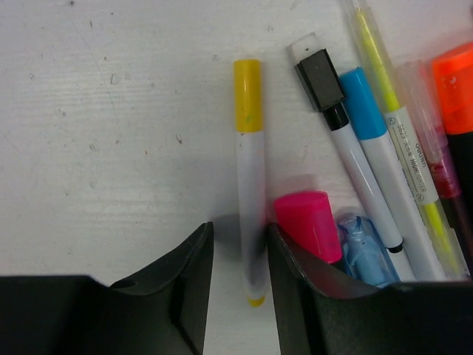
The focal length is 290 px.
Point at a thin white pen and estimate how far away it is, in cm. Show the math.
Location: (250, 163)
Opposite edges: (238, 183), (265, 182)
Apparent size = sqrt((265 - 238)^2 + (183 - 182)^2) = 27 px
Real size ≈ 1.3 cm
Distance from the camera = focal length * real size / apparent size = 290 * 1.3 / 27 = 14.0 cm
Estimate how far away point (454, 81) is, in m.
0.116
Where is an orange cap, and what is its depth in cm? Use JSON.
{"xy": [454, 66], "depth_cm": 11.4}
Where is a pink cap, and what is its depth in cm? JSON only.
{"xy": [309, 222], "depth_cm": 13.1}
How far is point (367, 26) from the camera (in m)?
0.119
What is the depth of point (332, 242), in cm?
13.4
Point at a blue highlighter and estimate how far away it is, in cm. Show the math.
Location: (362, 255)
Opposite edges: (344, 262), (383, 244)
Apparent size = sqrt((383 - 344)^2 + (262 - 244)^2) = 43 px
Real size ≈ 2.1 cm
Distance from the camera = focal length * real size / apparent size = 290 * 2.1 / 43 = 14.2 cm
